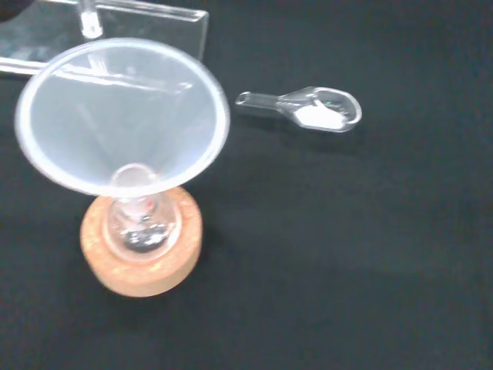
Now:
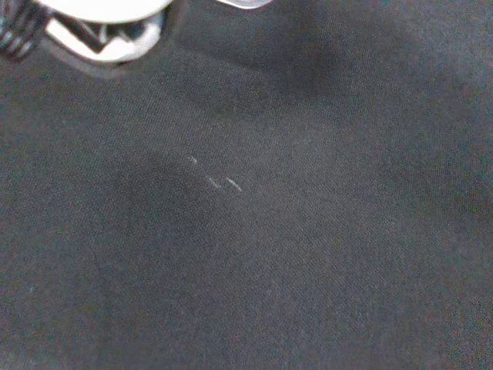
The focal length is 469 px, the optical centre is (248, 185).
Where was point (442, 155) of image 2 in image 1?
[434, 174]
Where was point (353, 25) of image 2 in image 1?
[384, 127]
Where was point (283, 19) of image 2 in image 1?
[356, 131]
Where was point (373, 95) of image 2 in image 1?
[400, 155]
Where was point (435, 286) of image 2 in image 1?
[442, 224]
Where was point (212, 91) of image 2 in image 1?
[338, 165]
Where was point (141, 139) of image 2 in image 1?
[318, 188]
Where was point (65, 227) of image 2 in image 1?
[305, 222]
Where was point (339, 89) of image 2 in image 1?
[386, 155]
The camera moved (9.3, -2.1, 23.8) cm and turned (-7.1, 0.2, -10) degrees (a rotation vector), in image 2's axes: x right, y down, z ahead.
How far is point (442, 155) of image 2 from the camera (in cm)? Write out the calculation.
Match in image 1: (434, 174)
Lens distortion: small
Without the rotation = (434, 174) rotated by (7.1, -0.2, 10) degrees = (437, 148)
Disparity in y = 148 - 155 = -7 px, too small to triangulate
Estimated depth ≈ 16.8 cm
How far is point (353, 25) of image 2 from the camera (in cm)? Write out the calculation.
Match in image 1: (384, 127)
Lens distortion: small
Without the rotation = (384, 127) rotated by (7.1, -0.2, 10) degrees = (398, 92)
Disparity in y = 92 - 25 = 67 px
Pixels from centre = 92 - 185 = -93 px
Depth = (focal length * move down - pixels from centre * move ahead) / disparity = (469 * (-2.1) - (-93) * 23.8) / 67 = (-984.9 - (-2213.4)) / 67 = 1228.5 / 67 = 18.3 cm
